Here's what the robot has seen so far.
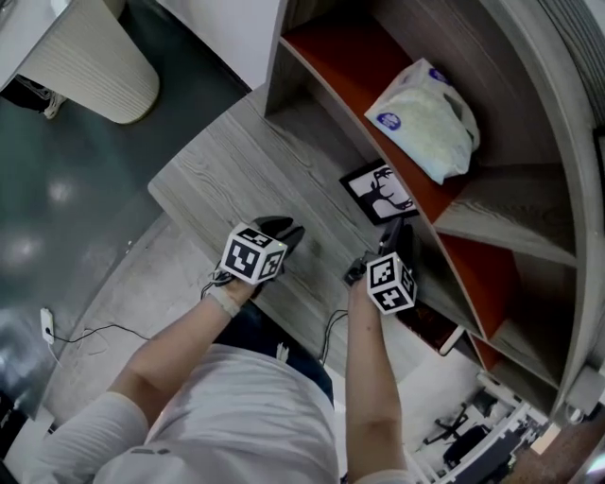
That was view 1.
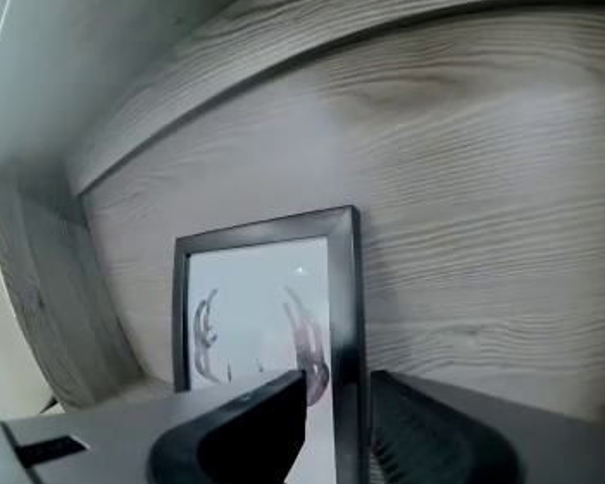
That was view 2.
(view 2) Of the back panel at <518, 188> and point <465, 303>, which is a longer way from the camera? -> point <465, 303>
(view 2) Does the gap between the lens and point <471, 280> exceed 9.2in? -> No.
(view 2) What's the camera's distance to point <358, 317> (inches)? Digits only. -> 5.1
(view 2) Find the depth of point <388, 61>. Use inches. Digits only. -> 4.6
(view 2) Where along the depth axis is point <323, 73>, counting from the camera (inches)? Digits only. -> 5.3
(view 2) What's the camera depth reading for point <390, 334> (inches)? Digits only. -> 6.1
